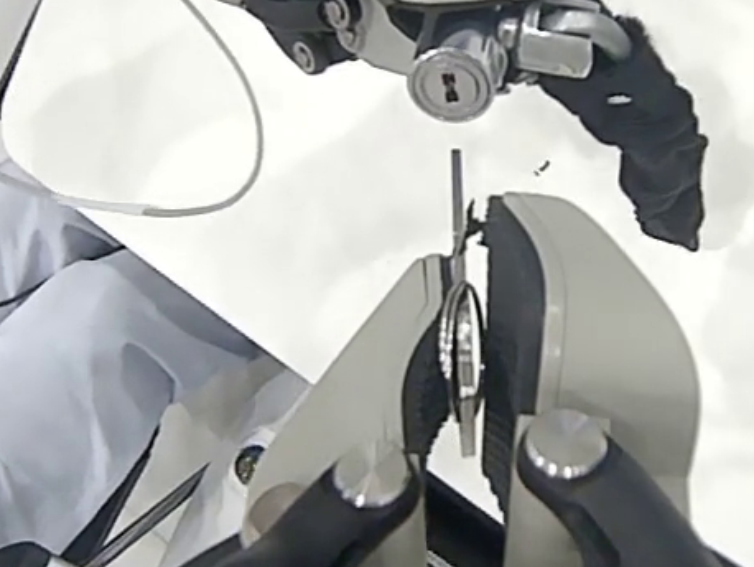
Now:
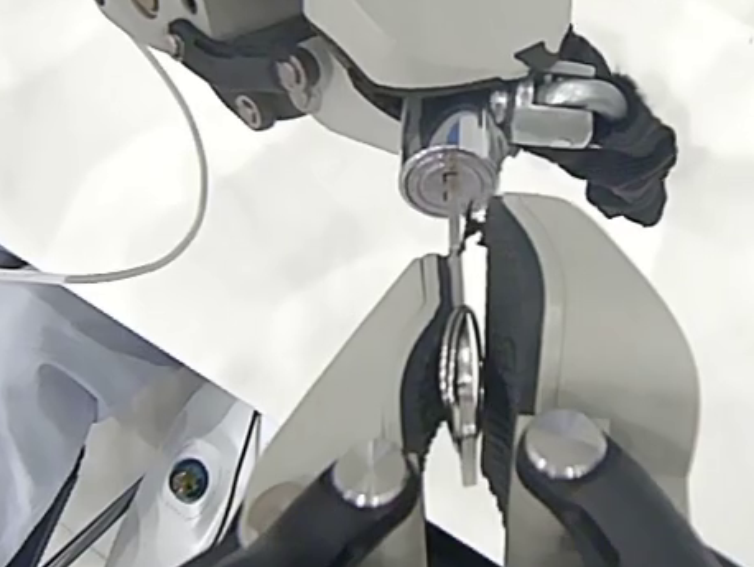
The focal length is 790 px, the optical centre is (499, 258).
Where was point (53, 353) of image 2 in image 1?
[137, 333]
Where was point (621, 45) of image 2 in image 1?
[690, 58]
